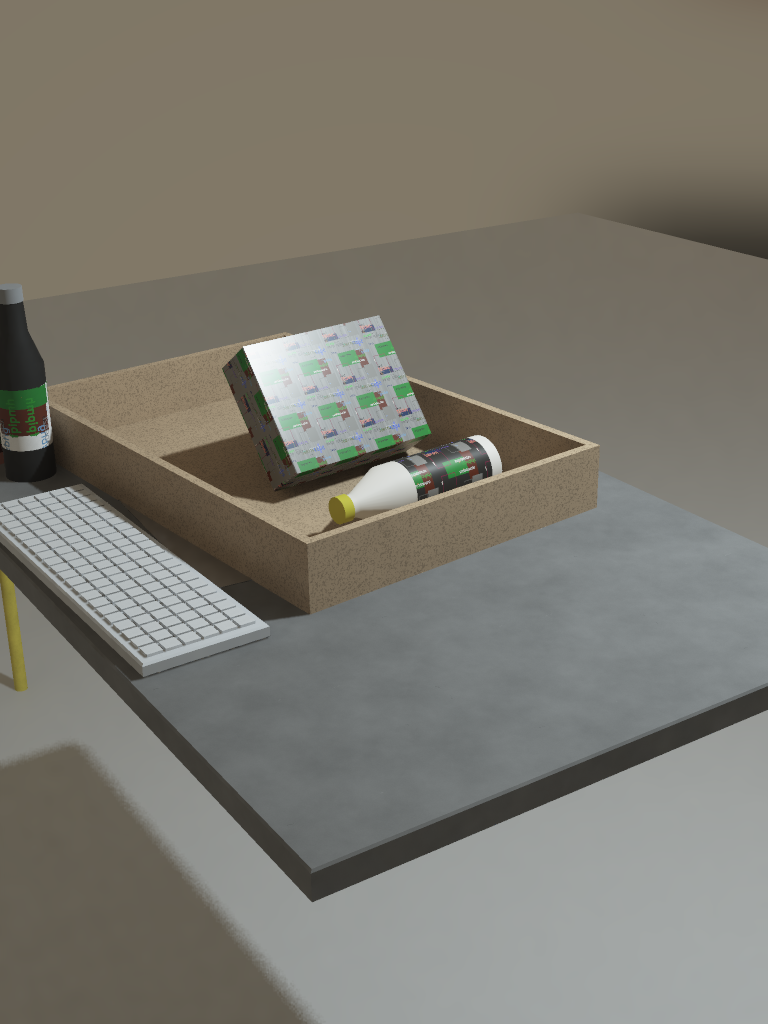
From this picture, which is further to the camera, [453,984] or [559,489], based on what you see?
[453,984]

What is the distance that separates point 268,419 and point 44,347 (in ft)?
13.54

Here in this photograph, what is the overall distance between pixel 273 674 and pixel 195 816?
149.2 centimetres

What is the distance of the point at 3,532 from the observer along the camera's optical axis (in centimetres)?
151.4

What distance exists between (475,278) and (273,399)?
194.41 inches

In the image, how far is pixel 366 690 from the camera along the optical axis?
1.23m

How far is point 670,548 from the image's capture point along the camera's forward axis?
148.4 centimetres

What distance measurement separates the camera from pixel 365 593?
1.40 m

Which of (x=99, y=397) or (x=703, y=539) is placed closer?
(x=703, y=539)

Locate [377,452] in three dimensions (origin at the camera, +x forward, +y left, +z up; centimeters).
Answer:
(167.2, 0.8, 7.1)

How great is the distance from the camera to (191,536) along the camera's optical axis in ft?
4.95

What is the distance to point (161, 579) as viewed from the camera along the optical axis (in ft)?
4.58

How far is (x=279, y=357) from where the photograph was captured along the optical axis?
1627 millimetres

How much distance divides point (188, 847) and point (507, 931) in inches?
24.08

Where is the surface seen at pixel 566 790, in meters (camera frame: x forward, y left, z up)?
(1.123, -0.146, -0.222)

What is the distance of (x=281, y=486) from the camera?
1623 millimetres

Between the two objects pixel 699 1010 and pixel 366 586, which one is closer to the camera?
pixel 366 586
